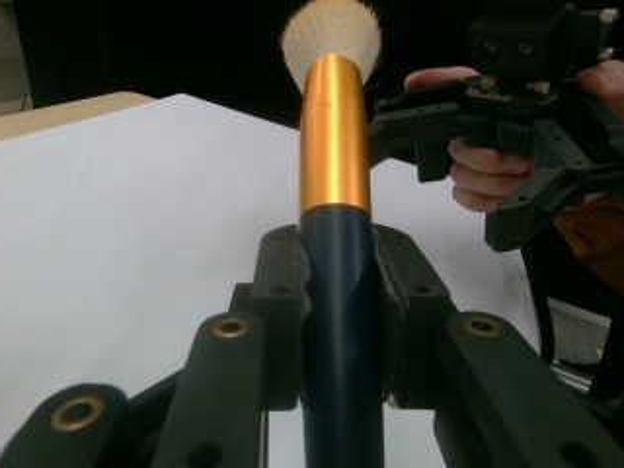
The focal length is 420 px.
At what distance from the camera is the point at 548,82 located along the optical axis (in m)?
0.23

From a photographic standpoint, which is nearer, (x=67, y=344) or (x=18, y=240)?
(x=67, y=344)

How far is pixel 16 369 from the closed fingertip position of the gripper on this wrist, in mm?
180

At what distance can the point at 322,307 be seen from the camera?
7.7 centimetres

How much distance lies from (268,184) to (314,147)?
344 millimetres

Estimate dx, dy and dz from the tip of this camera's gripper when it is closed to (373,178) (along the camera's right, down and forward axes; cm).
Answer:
(6.7, -7.3, 38.8)

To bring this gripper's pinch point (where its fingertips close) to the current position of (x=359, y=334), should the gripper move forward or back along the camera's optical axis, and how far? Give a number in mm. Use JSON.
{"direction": "back", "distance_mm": 38}

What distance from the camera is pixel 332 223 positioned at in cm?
8.4

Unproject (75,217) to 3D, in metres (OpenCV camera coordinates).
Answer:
(-0.181, -0.013, 0.313)

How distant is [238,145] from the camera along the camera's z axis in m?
0.50

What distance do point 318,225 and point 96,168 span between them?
1.201 ft

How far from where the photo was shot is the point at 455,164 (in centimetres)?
27.6

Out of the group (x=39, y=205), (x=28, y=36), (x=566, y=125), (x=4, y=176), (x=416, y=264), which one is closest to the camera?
(x=416, y=264)

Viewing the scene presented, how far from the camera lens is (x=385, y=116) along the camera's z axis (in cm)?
25.3

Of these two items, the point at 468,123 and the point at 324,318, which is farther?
the point at 468,123

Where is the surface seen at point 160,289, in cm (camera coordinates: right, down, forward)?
(-9.7, 3.6, 26.8)

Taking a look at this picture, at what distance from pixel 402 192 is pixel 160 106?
1.127 ft

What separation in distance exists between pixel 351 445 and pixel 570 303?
1.61 meters

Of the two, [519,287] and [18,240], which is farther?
[519,287]

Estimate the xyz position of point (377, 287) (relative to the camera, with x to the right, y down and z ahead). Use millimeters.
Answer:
(12, 10, 80)

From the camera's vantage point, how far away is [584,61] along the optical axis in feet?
0.76

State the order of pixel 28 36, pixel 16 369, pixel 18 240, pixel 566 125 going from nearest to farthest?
pixel 16 369
pixel 566 125
pixel 18 240
pixel 28 36

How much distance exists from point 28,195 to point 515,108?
1.140ft

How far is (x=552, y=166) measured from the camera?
0.19 meters

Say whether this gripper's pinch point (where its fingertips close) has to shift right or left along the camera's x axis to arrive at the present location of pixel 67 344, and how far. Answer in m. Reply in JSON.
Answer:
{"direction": "left", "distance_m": 0.134}

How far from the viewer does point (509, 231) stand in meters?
0.17

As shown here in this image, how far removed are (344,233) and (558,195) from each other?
5.62 inches
